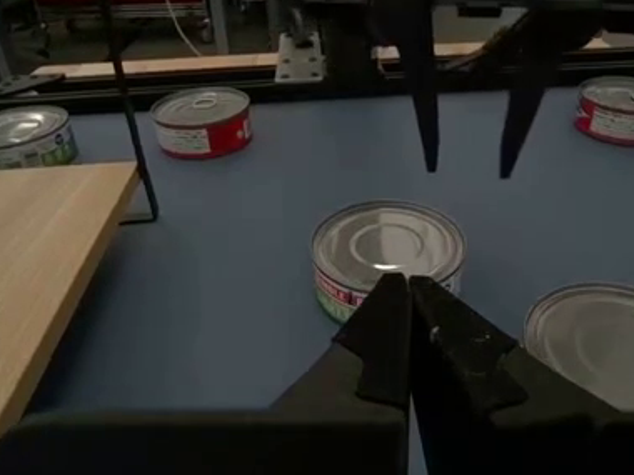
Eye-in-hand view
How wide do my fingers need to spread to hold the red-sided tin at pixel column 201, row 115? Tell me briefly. roughly 7.8 cm
